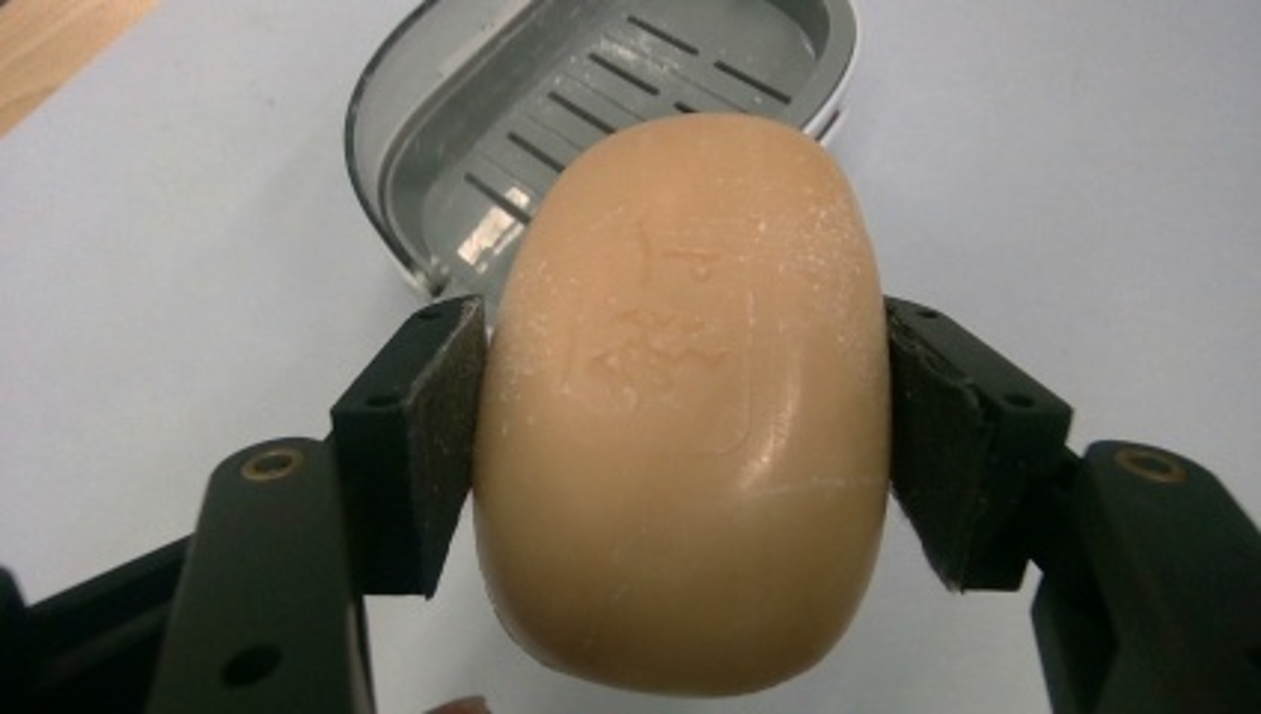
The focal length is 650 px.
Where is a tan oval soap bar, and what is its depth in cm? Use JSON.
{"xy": [679, 477], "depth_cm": 7.7}
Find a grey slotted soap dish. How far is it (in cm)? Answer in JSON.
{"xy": [507, 81], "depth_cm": 16.2}
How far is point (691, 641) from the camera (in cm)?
7.7
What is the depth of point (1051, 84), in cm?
21.4
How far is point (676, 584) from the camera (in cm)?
7.6
